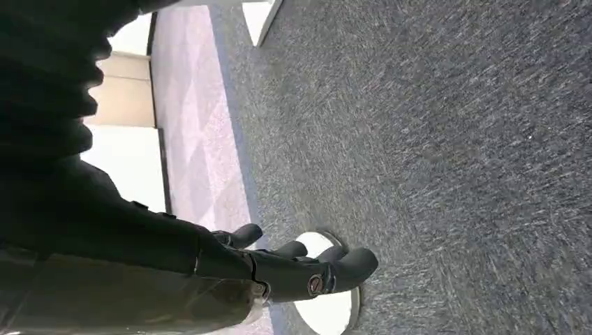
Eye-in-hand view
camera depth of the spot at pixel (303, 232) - 113.8 centimetres
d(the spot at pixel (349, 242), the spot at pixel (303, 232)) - 25.5 centimetres
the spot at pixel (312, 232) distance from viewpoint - 104.7 centimetres
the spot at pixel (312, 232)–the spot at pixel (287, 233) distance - 22.3 centimetres
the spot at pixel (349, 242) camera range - 92.1 centimetres
